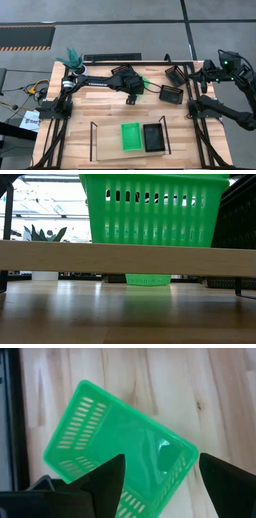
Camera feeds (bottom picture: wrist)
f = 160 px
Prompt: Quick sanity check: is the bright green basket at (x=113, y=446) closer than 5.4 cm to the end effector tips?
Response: No

